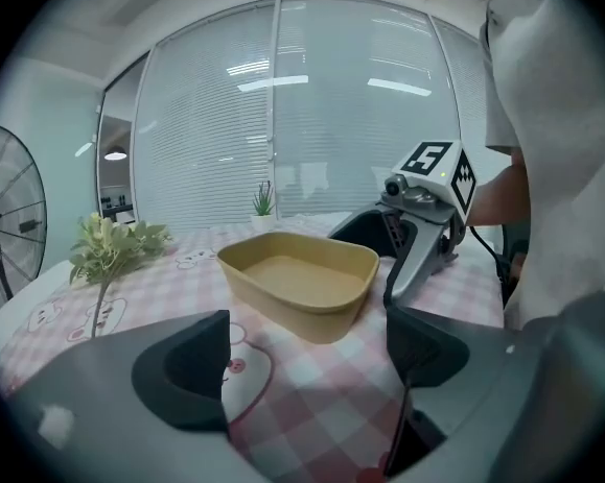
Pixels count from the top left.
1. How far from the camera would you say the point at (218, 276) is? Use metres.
0.212 m.
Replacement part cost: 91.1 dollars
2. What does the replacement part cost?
The replacement part costs 91.1 dollars.
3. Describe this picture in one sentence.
A wide-angle view from a gripper shows an open yellowish tub on a pink checked tablecloth, with another gripper beside it, some plants, and windows with blinds behind.
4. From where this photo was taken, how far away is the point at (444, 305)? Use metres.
0.125 m.
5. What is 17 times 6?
17 times 6 is 102.
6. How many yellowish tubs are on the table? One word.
One
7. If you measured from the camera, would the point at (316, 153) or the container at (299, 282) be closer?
The container at (299, 282).
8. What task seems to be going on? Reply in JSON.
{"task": "handling an open tub on a table with hand-held grippers"}
